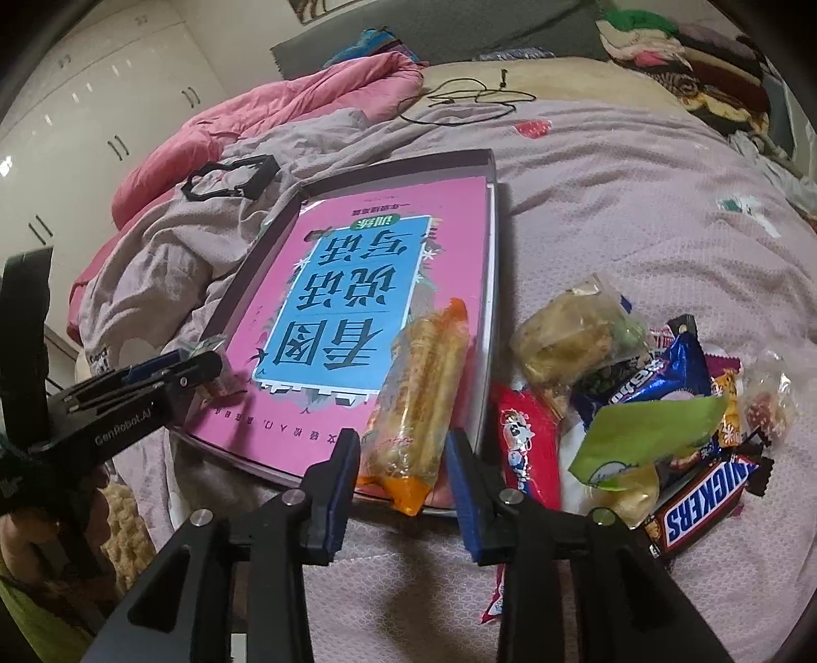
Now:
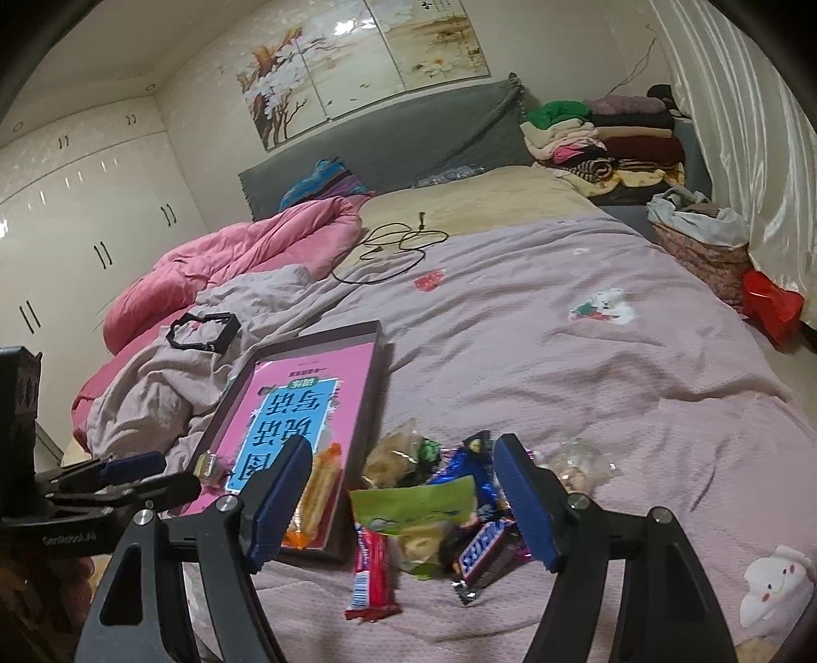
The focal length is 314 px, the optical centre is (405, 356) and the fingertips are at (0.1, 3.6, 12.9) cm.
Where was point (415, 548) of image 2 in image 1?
[635, 507]
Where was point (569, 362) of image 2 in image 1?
[746, 256]
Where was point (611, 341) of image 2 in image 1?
[771, 251]
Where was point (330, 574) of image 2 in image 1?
[446, 542]
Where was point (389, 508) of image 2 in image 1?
[638, 440]
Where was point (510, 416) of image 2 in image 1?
[706, 302]
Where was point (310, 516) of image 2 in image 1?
[424, 439]
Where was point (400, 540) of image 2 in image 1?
[611, 494]
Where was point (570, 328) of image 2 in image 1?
[730, 218]
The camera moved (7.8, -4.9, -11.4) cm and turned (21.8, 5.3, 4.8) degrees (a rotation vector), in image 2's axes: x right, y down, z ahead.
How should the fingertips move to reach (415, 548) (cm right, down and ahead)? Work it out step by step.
Same point in image 1: (635, 507)
Lens distortion: too large to triangulate
Depth ≈ 18.1 cm
Right of the camera ≈ 0.7 cm
Down from the camera ≈ 12.8 cm
Offset = (right, down, depth) − fingertips = (0.7, 12.8, 18.1) − (0.1, 3.6, 12.9) = (0.6, 9.2, 5.2) cm
Would the fingertips close on that exact spot? no
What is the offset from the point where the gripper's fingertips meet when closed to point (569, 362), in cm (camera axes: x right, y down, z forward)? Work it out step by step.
Same point in image 1: (746, 256)
Lens distortion: too large to triangulate
Depth ≈ 27.4 cm
Right of the camera ≈ 15.9 cm
Down from the camera ≈ 0.5 cm
Offset = (right, down, depth) − fingertips = (15.9, 0.5, 27.4) − (0.1, 3.6, 12.9) = (15.8, -3.1, 14.5) cm
Would the fingertips close on that exact spot? no
